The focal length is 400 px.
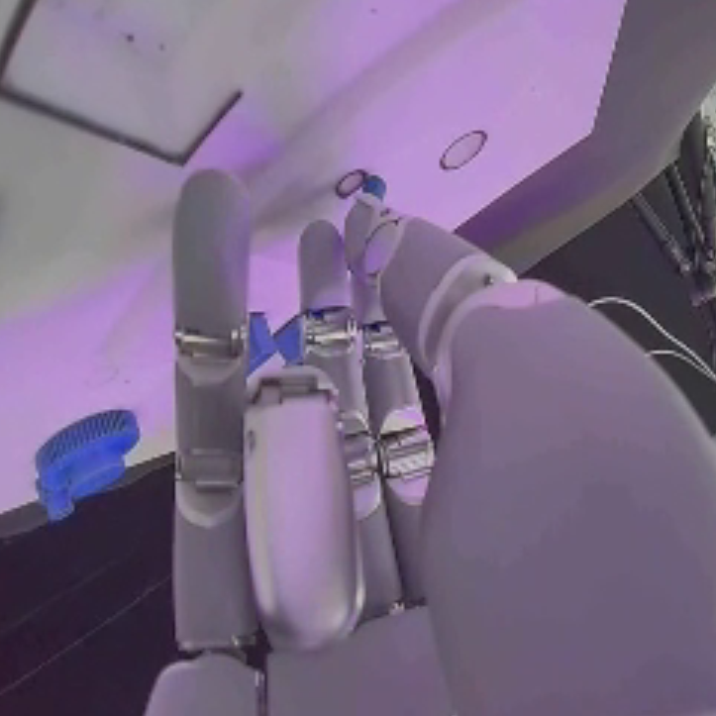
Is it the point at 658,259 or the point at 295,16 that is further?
the point at 658,259

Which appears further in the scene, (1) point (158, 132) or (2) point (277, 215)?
(2) point (277, 215)

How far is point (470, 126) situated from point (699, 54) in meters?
0.185

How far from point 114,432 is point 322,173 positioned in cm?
15.9

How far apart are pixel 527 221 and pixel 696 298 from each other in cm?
43.5

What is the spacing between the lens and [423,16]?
87 millimetres

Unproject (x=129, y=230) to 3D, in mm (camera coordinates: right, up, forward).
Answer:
(-66, 28, 107)

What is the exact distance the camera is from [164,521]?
2.677 feet

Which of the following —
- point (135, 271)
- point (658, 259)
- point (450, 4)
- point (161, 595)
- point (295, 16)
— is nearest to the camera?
point (295, 16)

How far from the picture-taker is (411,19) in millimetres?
86

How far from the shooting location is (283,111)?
96 millimetres

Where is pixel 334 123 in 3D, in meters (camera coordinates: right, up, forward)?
(-0.009, 0.053, 0.108)

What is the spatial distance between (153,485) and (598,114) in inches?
36.51

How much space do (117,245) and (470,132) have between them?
12.9 centimetres

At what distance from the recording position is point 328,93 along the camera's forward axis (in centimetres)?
9.8

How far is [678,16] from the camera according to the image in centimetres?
12.0

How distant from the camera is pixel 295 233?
0.498ft

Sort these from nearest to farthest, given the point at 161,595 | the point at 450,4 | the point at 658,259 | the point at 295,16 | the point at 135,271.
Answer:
the point at 295,16 → the point at 450,4 → the point at 135,271 → the point at 658,259 → the point at 161,595

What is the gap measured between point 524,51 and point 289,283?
12.5 centimetres

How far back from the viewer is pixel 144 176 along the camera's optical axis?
94 mm

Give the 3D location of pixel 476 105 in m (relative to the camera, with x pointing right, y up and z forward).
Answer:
(0.040, 0.076, 0.133)

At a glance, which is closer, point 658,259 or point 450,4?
point 450,4

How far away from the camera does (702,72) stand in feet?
0.613
